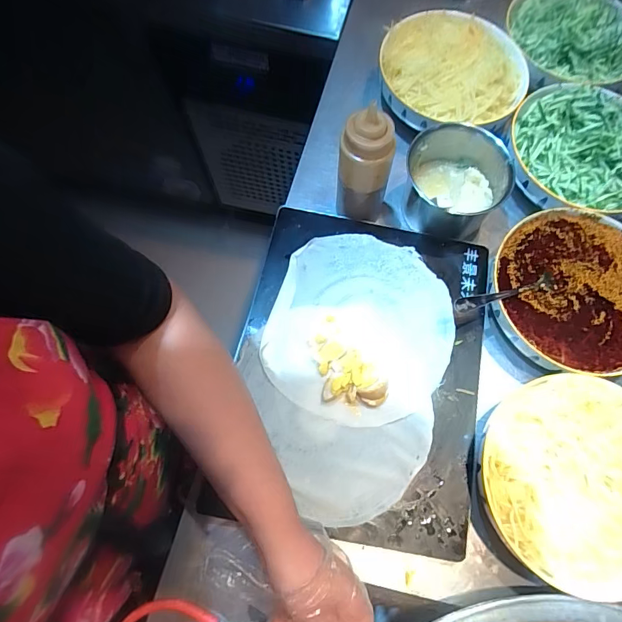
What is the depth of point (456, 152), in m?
0.530
